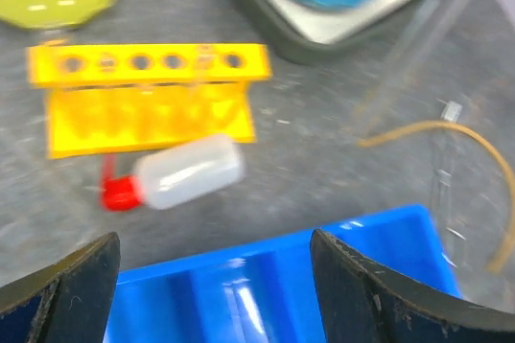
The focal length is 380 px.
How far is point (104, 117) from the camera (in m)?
0.419
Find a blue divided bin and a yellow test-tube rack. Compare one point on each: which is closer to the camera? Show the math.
Blue divided bin: pixel (199, 305), depth ≈ 34.6 cm
Yellow test-tube rack: pixel (123, 97), depth ≈ 41.5 cm
Comparison: 34.6 < 41.5
Closer: blue divided bin
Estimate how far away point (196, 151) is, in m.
0.395
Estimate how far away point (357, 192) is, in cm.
48.4
